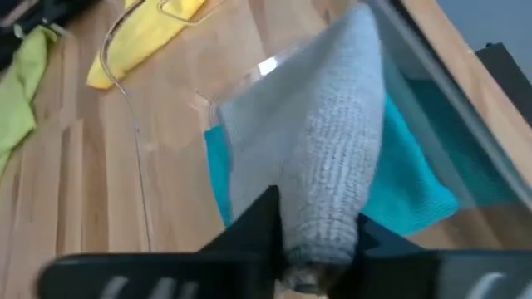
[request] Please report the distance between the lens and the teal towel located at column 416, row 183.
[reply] 16cm
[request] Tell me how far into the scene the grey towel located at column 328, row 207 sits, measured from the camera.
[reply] 7cm
